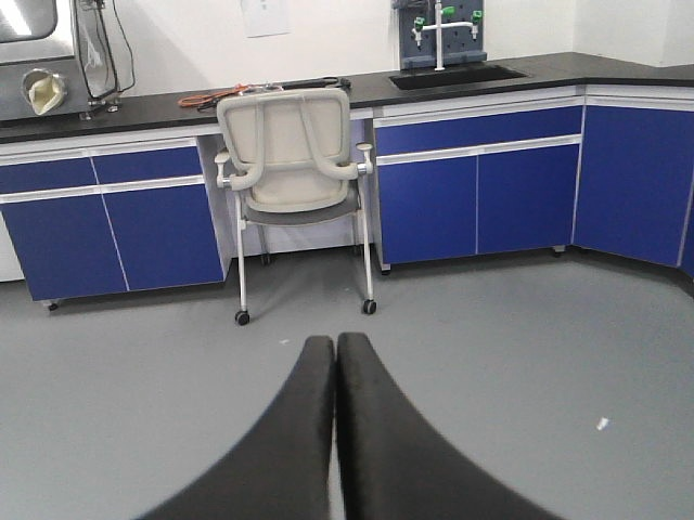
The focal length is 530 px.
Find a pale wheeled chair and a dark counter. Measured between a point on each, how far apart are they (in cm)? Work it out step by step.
Pale wheeled chair: pixel (294, 163), depth ≈ 179.3 cm
Dark counter: pixel (564, 65), depth ≈ 218.6 cm
Offset in the image plane ≈ 115.9 cm
Depth offset = 218.6 - 179.3 = 39.3 cm
Straight-line distance = sqrt(offset in the image plane^2 + depth offset^2) = sqrt(115.9^2 + 39.3^2) = 122.4 cm
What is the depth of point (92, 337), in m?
2.042
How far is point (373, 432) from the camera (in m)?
0.078
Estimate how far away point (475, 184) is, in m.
2.083
